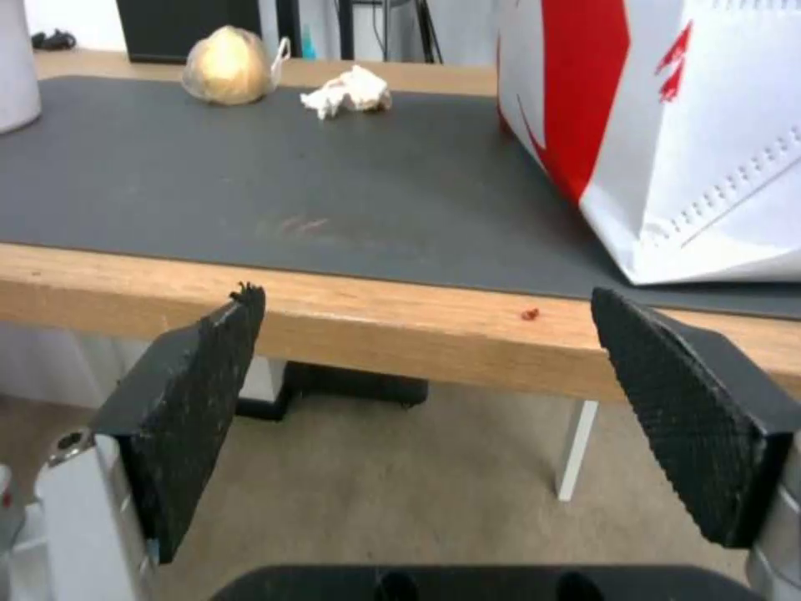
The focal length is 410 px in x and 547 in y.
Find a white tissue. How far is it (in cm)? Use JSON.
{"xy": [365, 93], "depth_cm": 46.7}
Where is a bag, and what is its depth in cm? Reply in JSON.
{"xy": [657, 109], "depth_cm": 18.7}
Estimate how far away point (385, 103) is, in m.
0.483
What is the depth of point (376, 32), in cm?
183.9
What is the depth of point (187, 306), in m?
0.200
